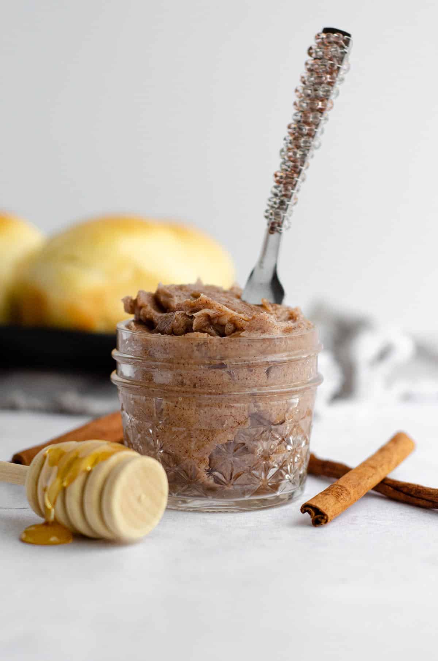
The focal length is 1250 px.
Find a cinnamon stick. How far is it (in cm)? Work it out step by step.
Location: (358, 480)
Edges: (311, 517), (411, 439)
Apparent span = √((411 − 311)² + (517 − 439)²) = 127 px
Real span ≈ 4.3 cm
Distance = focal length × real span ÷ apparent span = 1250 × 4.3 ÷ 127 = 42.3 cm
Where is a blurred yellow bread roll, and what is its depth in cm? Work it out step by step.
Location: (114, 269)
Edges: (20, 295), (217, 243)
Apparent span = √((217 − 20)² + (295 − 243)²) = 204 px
Real span ≈ 10.1 cm
Distance = focal length × real span ÷ apparent span = 1250 × 10.1 ÷ 204 = 61.9 cm
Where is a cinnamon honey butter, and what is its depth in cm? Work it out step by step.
Location: (218, 394)
Edges: (166, 287), (271, 505)
Apparent span = √((271 − 166)² + (505 − 287)²) = 242 px
Real span ≈ 8.0 cm
Distance = focal length × real span ÷ apparent span = 1250 × 8.0 ÷ 242 = 41.3 cm
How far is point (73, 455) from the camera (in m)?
0.384
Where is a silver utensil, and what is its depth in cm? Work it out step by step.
Location: (298, 153)
Edges: (256, 301), (335, 30)
Apparent span = √((335 − 256)² + (301 − 30)²) = 282 px
Real span ≈ 9.6 cm
Distance = focal length × real span ÷ apparent span = 1250 × 9.6 ÷ 282 = 42.6 cm
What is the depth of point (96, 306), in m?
0.609
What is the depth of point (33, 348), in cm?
59.5
